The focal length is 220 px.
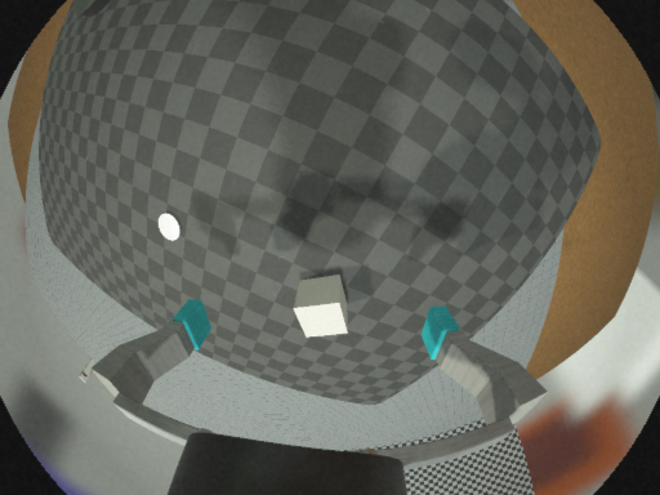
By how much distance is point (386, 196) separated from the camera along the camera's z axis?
12.2 centimetres

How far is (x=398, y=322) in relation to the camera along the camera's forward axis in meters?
0.17

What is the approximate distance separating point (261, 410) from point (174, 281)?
0.28m

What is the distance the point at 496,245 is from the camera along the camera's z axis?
0.13 metres

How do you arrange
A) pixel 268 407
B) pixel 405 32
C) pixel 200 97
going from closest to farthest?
pixel 405 32 → pixel 200 97 → pixel 268 407

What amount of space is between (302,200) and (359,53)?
8.9 centimetres

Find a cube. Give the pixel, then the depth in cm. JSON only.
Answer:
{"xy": [321, 306], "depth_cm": 12.7}

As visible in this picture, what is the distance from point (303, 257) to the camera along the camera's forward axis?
0.14 metres

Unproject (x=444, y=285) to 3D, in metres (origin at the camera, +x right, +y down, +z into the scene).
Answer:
(0.085, 0.028, 0.151)

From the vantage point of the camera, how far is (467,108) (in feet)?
0.30

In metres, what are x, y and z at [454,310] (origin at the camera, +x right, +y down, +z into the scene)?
(0.104, 0.052, 0.163)

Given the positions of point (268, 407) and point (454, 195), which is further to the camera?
point (268, 407)

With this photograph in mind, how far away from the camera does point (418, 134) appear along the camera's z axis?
104 millimetres

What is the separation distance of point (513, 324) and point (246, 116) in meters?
0.30

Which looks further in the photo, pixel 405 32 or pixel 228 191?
pixel 228 191

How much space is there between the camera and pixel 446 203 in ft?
0.40

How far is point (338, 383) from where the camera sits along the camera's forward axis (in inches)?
8.86

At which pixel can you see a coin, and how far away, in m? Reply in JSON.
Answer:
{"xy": [169, 226], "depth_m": 0.135}

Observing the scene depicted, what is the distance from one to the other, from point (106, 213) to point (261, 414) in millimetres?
384
